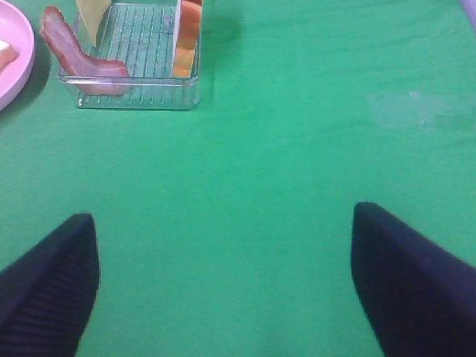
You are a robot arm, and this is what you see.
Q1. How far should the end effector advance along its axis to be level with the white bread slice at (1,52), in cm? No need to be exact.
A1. 38 cm.

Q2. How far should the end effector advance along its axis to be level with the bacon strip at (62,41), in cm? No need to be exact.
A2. 33 cm.

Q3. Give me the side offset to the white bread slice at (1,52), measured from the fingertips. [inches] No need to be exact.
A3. 9 in to the left.

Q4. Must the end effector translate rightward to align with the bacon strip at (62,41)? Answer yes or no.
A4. No.

